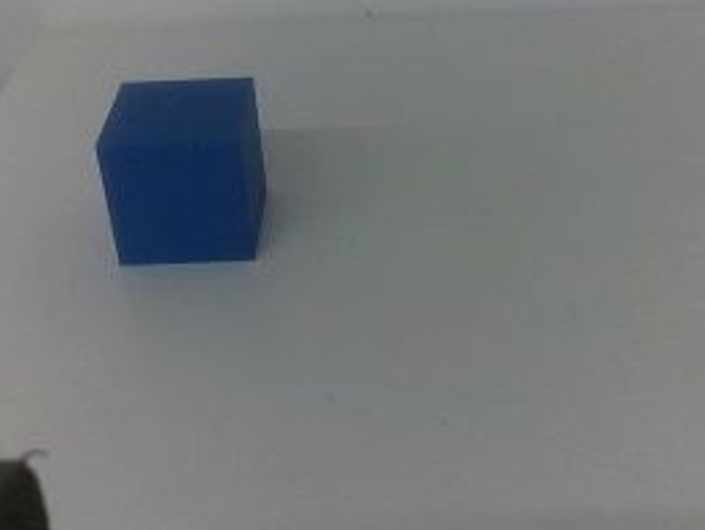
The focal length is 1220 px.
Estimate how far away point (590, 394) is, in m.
0.368
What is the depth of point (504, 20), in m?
0.608
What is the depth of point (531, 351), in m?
0.387
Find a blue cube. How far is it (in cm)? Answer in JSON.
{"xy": [181, 133], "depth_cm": 41.1}
